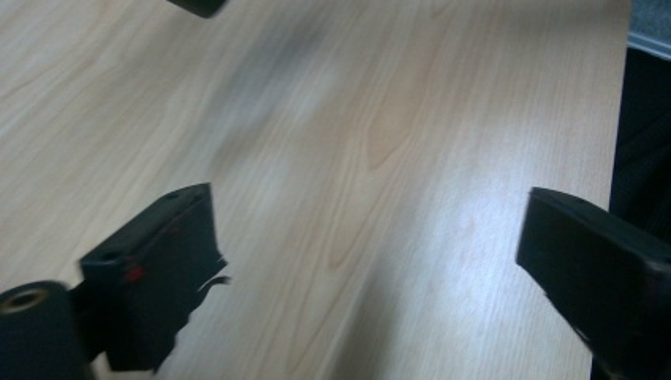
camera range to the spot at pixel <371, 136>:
19.9 centimeters
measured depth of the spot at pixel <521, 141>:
19.9 centimeters
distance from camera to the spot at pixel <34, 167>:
19.1 centimeters
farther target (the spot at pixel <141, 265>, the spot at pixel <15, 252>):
the spot at pixel <15, 252>
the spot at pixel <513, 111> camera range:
20.7 centimeters
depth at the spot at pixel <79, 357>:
5.5 centimeters
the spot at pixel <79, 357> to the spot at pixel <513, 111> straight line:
22.5 centimeters
